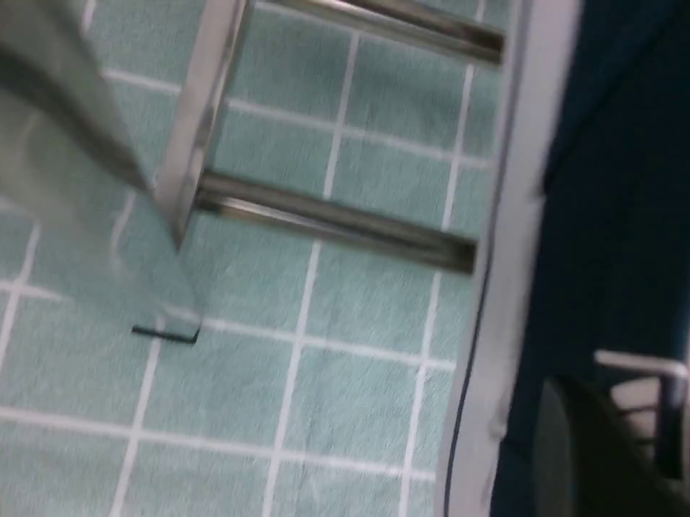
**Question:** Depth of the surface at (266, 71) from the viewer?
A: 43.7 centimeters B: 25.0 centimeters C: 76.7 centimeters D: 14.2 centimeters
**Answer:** B

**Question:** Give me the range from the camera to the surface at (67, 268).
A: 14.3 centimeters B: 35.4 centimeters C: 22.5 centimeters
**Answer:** C

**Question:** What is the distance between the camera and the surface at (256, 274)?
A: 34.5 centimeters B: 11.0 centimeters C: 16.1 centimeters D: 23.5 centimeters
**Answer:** D

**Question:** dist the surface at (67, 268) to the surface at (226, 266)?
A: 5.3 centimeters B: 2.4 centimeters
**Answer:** A

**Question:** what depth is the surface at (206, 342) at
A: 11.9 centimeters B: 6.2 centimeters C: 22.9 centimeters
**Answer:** C

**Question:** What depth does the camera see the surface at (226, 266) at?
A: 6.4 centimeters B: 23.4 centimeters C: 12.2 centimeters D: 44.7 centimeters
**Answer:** B

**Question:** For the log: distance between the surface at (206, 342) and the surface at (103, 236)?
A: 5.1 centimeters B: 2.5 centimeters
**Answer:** A

